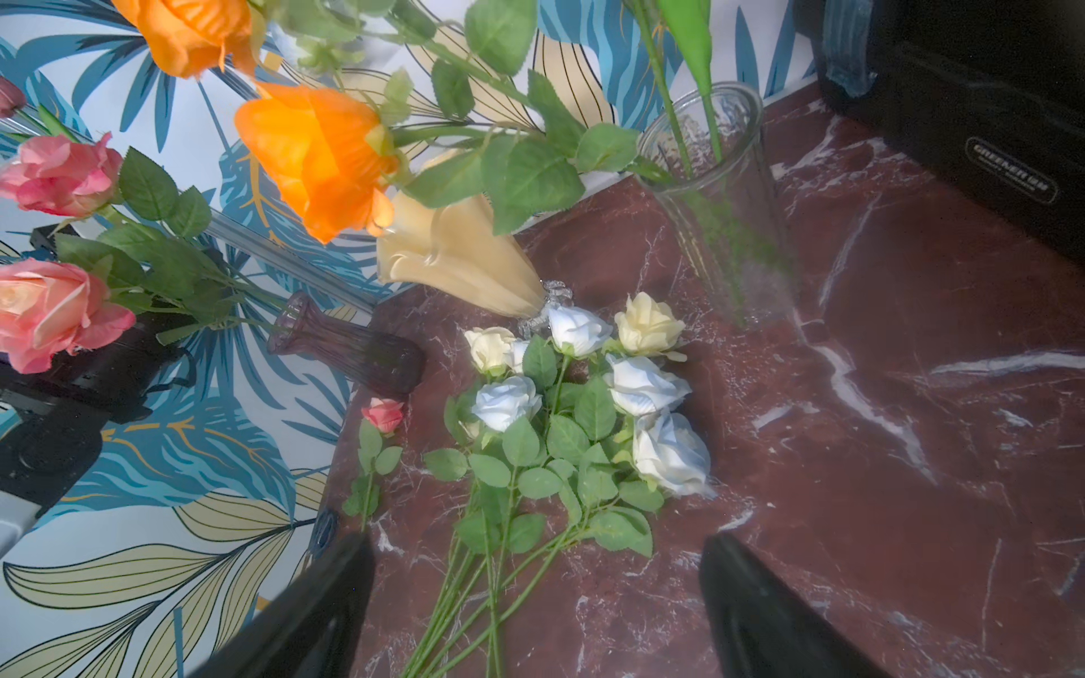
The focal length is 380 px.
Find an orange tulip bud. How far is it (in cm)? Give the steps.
Location: (307, 128)
Endpoints: (279, 187), (378, 119)
Size in the image = sqrt((378 - 279)**2 + (187 - 119)**2) = 120 px
Actual size ~ 5.1 cm
Depth = focal length * actual size / size in the image = 380 * 5.1 / 120 = 16.1 cm
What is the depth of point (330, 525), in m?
0.656
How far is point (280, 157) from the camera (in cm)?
15.7
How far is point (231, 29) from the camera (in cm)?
19.0
